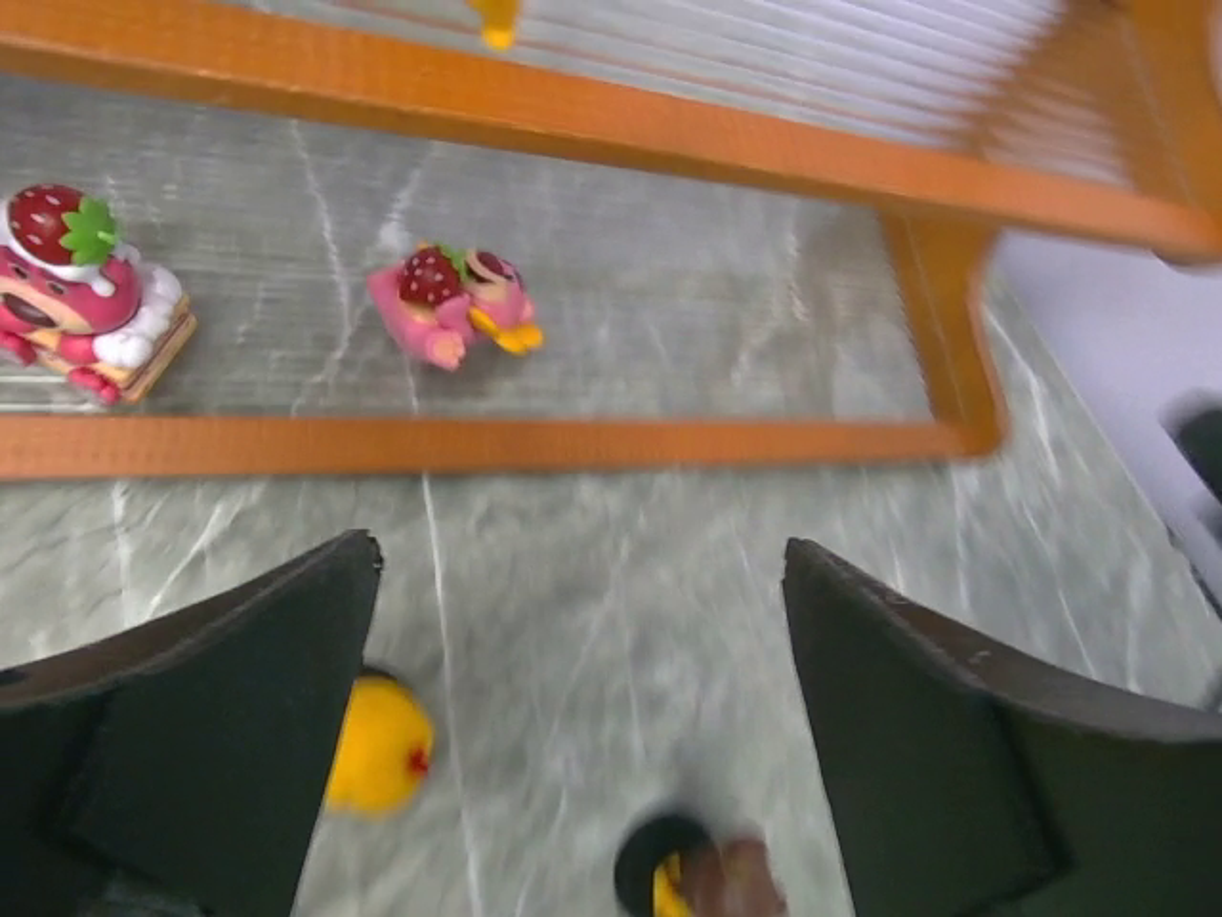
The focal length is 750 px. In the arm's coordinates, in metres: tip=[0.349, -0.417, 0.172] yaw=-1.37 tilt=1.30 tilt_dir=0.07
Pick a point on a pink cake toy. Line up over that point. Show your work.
Pink cake toy: pixel (77, 287)
Spot straight below the gripper: (425, 652)
Error right in the image ~ -0.120 m
Error up in the image ~ 0.082 m
Image right, in the arm's axes = (cos(yaw), sin(yaw)) = (cos(-1.37), sin(-1.37)) = (0.199, -0.980)
Image up, in the arm's axes = (-sin(yaw), cos(yaw)) = (0.980, 0.199)
Move = error right * image right + error up * image up = -0.120 * (0.199, -0.980) + 0.082 * (0.980, 0.199) = (0.056, 0.134) m
New position = tip + move = (0.349, -0.417) + (0.056, 0.134) = (0.405, -0.283) m
Length of the move = sqrt(0.056**2 + 0.134**2) = 0.145 m
Lined up before moving (within 0.02 m)? 0.145 >= 0.02, so no
